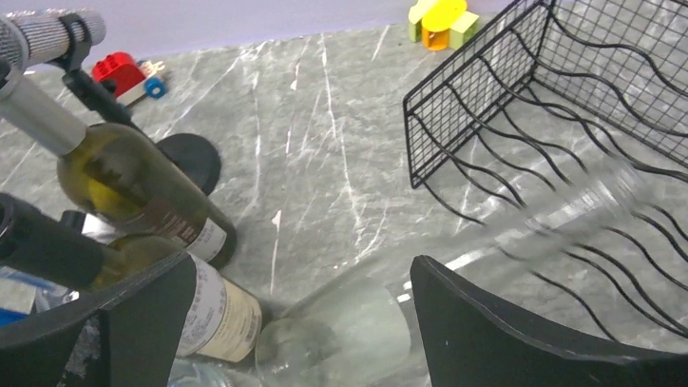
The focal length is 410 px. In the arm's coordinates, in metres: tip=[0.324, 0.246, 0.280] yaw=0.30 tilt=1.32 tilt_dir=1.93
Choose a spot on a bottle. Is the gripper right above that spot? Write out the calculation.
Bottle: at (122, 182)
Where the gripper would land: (376, 349)
Offset right in the picture ≈ -0.164 m
Offset up in the picture ≈ 0.103 m
Picture right, in the arm's axes = (cos(yaw), sin(yaw)) = (cos(0.30), sin(0.30)) = (0.955, 0.296)
Picture up, in the arm's axes = (-sin(yaw), cos(yaw)) = (-0.296, 0.955)
Move = offset right × picture right + offset up × picture up = -0.164 × (0.955, 0.296) + 0.103 × (-0.296, 0.955) = (-0.187, 0.050) m
New position = tip + move = (0.324, 0.246) + (-0.187, 0.050) = (0.137, 0.296) m
Distance to move = √((-0.187)² + 0.050²) = 0.194 m
Lined up (within 0.02 m)? 0.194 ≥ 0.02, so no
